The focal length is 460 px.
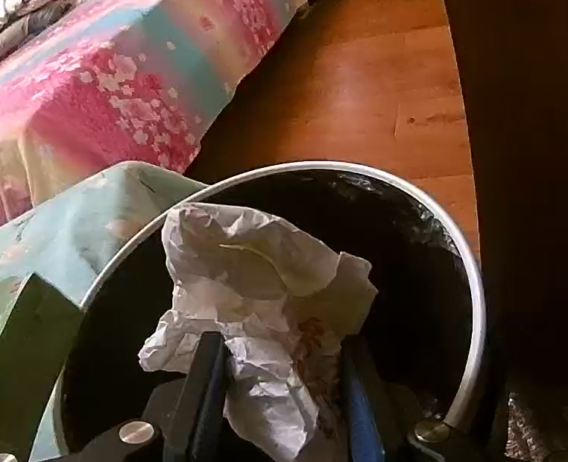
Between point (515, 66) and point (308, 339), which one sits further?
point (515, 66)

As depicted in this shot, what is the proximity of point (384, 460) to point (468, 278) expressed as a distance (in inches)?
4.15

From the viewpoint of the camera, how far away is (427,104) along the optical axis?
1.173 m

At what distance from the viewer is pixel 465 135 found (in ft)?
3.380

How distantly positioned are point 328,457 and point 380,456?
0.124 feet

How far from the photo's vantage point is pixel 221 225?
11.2 centimetres

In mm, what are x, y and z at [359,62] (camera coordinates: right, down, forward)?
(255, -563, 1461)

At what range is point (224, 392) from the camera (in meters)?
0.108

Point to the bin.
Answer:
(472, 312)

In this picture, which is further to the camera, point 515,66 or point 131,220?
point 131,220

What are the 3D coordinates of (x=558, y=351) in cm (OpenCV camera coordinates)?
(31.3, 13.7, 44.6)

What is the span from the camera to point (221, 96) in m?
1.186

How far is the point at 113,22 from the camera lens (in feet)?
3.276

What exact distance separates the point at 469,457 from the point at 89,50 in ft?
3.398

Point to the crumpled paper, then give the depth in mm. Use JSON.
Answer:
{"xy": [260, 304], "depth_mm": 114}

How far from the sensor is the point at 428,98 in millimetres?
1187

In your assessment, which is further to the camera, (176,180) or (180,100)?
(180,100)

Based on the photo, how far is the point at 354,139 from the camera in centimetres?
117.2

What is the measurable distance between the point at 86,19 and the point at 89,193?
1.239m
